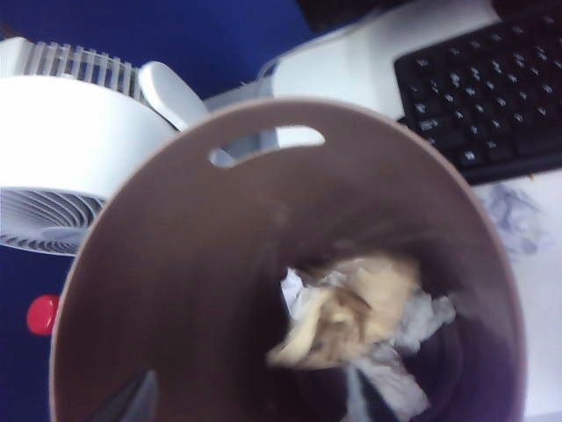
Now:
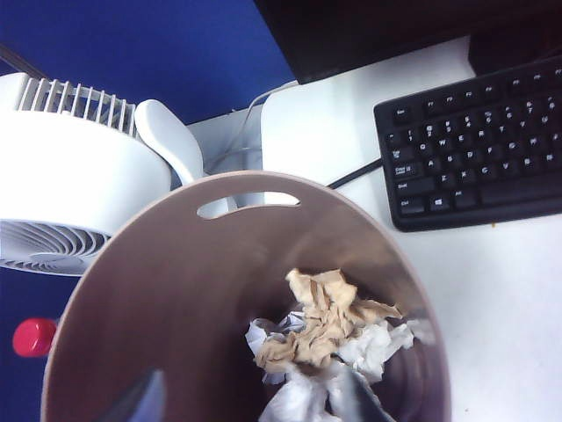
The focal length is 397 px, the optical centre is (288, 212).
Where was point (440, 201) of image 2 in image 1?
[472, 155]
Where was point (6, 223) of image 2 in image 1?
[9, 192]
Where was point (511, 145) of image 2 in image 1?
[548, 89]
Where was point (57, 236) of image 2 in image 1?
[66, 207]
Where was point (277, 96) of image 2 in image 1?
[288, 61]
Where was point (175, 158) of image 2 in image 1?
[182, 123]
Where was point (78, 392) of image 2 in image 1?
[90, 357]
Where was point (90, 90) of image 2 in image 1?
[94, 54]
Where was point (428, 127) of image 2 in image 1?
[455, 77]
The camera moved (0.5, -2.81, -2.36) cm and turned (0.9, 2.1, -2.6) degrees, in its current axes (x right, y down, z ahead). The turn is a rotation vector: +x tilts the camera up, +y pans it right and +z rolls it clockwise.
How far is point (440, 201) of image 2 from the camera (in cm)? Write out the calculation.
In image 1: (472, 155)
Lens distortion: small
With the camera's turn undone = (472, 155) rotated by (-0.9, -2.1, 2.6) degrees = (456, 170)
Shift in y = 170 - 201 = -31 px
Pixels from centre = 170 - 212 = -42 px
Depth = (focal length * move down - pixels from centre * move ahead) / shift = (397 * (-2.81) - (-42) * (-2.36)) / (-31) = (-1115.57 - 99.12) / (-31) = -1214.69 / (-31) = 39.2 cm
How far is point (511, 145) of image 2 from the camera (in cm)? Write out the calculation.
In image 1: (548, 89)
Lens distortion: small
With the camera's turn undone = (548, 89) rotated by (-0.9, -2.1, 2.6) degrees = (532, 110)
Shift in y = 110 - 145 = -35 px
Pixels from centre = 110 - 212 = -102 px
Depth = (focal length * move down - pixels from centre * move ahead) / shift = (397 * (-2.81) - (-102) * (-2.36)) / (-35) = (-1115.57 - 240.72) / (-35) = -1356.29 / (-35) = 38.8 cm
